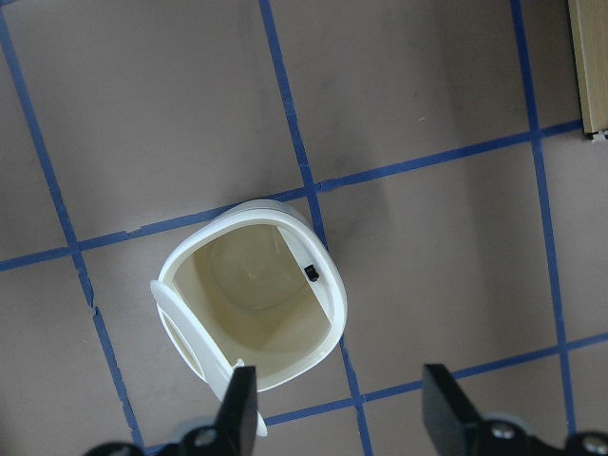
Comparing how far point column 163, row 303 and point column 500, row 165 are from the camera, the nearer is point column 163, row 303.
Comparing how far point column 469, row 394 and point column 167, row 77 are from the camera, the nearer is point column 167, row 77.
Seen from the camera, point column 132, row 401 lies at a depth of 19 in.
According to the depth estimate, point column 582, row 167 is 18 in from the camera.
